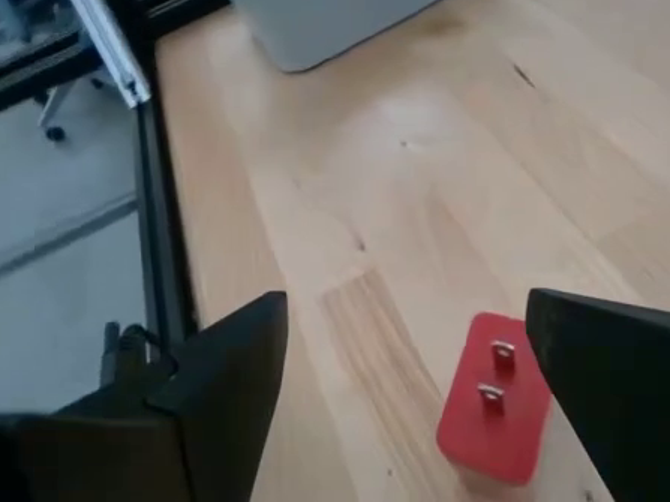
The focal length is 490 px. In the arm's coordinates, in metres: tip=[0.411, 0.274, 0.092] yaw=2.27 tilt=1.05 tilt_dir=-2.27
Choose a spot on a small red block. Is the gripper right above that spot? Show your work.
Small red block: at (498, 399)
Where the gripper would land: (450, 390)
Error right in the picture: about 0.013 m
Error up in the picture: about -0.007 m
Picture right, in the arm's axes = (cos(yaw), sin(yaw)) = (cos(2.27), sin(2.27)) = (-0.644, 0.765)
Picture up, in the arm's axes = (-sin(yaw), cos(yaw)) = (-0.765, -0.644)
Move = error right * picture right + error up * picture up = 0.013 * (-0.644, 0.765) + (-0.007) * (-0.765, -0.644) = (-0.003, 0.014) m
Target = tip + move = (0.411, 0.274) + (-0.003, 0.014) = (0.408, 0.288) m
Distance to move = sqrt((-0.003)^2 + 0.014^2) = 0.014 m
Lined up (within 0.02 m)? 0.014 < 0.02, so yes
